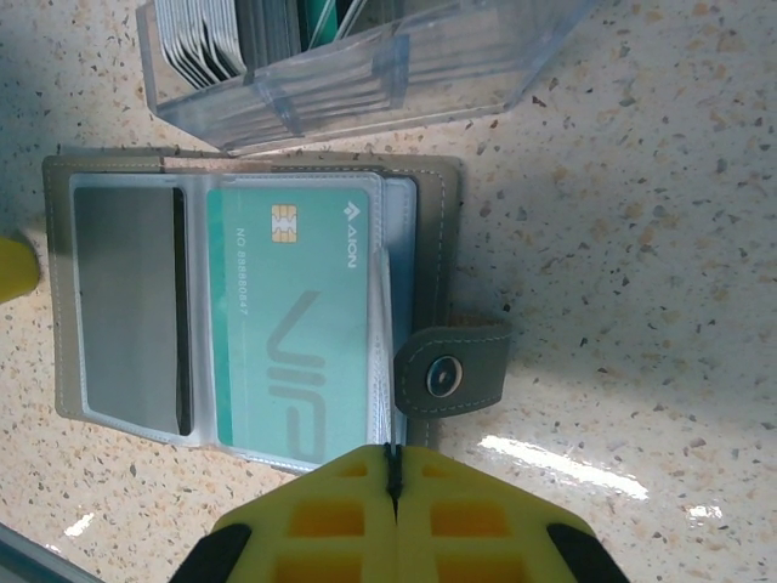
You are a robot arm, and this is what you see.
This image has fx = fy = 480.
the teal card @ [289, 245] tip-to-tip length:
87 mm
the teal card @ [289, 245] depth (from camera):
143 mm
